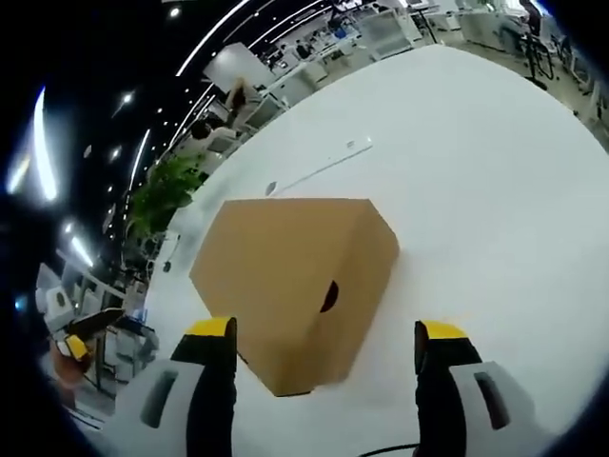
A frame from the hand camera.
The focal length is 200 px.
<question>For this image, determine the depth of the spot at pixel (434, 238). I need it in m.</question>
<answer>0.183m.</answer>
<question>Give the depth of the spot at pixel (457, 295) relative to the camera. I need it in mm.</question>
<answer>144mm.</answer>
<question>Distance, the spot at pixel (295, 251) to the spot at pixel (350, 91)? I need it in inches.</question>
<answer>23.2in.</answer>
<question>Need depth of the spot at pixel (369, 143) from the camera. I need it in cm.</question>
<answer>32.3cm.</answer>
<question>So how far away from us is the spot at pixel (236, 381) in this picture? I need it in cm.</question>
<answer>23.8cm.</answer>
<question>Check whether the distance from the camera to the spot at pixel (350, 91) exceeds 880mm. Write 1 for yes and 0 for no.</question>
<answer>0</answer>
